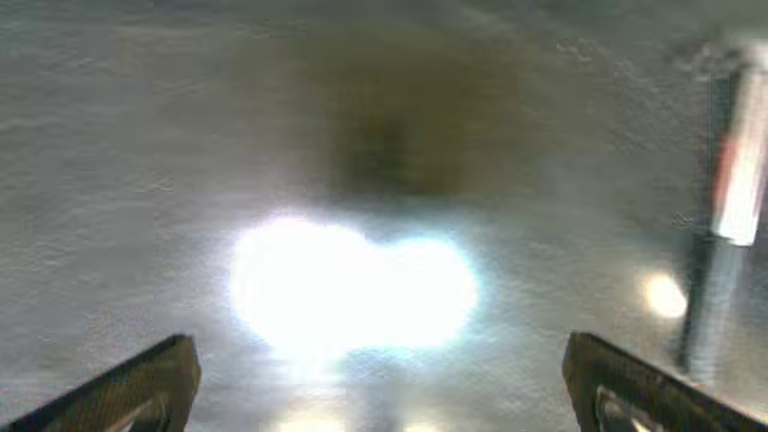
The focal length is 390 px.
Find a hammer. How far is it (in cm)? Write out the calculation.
Position in the image: (739, 180)
Opposite edges: (707, 384), (751, 39)
Size in pixels = √((751 - 707)² + (384 - 39)²) = 348 px
True size ≈ 18.9 cm
Depth = focal length × true size / size in pixels = 390 × 18.9 / 348 = 21.2 cm
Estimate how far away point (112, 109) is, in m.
0.208
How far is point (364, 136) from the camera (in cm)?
20.7
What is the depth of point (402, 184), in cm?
21.1
